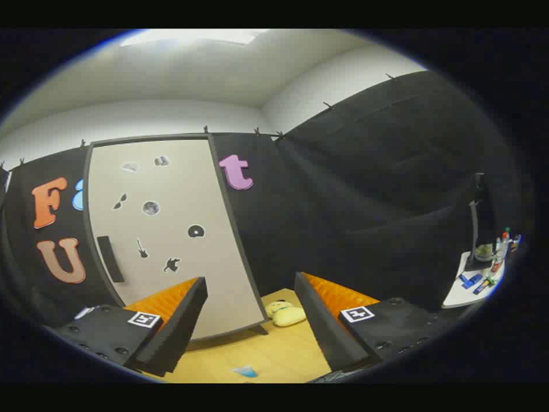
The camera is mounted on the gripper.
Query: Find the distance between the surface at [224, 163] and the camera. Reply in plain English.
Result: Around 122 centimetres.
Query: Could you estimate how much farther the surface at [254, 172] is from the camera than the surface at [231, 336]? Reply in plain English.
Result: 78 centimetres behind.
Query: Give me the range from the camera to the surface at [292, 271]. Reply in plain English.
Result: It's about 125 centimetres away.
